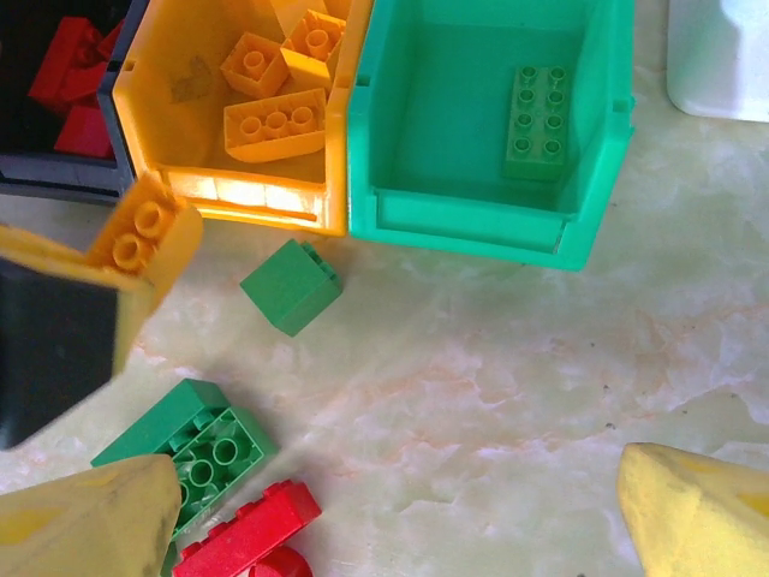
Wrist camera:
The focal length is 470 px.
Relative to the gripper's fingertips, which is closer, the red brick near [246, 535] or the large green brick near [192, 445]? red brick
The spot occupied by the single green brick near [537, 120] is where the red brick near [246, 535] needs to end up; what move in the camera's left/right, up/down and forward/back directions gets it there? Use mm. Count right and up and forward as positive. [+149, +208, +49]
